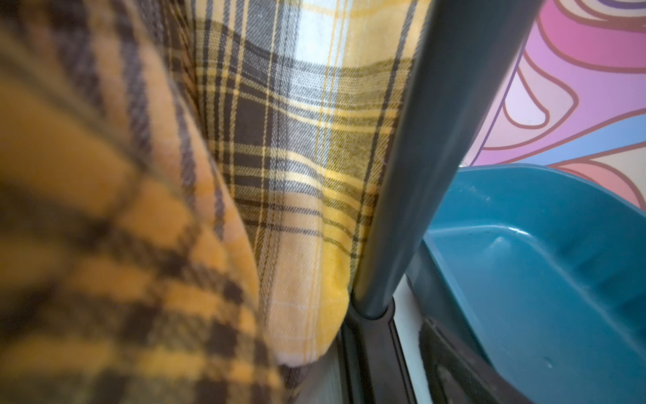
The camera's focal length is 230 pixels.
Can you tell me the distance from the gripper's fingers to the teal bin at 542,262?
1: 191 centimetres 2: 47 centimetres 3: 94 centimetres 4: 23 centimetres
4
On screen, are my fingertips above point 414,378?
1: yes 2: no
1
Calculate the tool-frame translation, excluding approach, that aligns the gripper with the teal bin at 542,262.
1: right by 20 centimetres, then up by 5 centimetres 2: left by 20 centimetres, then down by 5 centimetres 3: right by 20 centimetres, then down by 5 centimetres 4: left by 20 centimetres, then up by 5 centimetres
3
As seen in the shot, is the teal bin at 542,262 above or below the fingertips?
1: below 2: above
2
